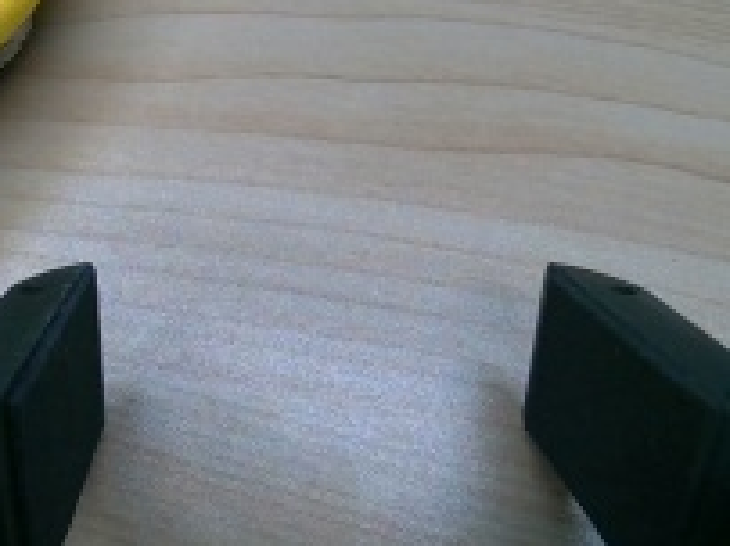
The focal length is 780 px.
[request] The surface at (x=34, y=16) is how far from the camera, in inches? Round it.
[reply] 6 inches
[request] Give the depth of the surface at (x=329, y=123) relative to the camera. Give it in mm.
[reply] 138 millimeters
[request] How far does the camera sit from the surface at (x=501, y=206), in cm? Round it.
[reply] 13 centimeters
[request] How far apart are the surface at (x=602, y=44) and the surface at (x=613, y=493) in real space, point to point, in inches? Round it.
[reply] 4 inches
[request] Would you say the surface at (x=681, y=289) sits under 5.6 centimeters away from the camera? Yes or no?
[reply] No
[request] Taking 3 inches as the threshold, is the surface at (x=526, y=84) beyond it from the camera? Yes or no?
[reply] Yes
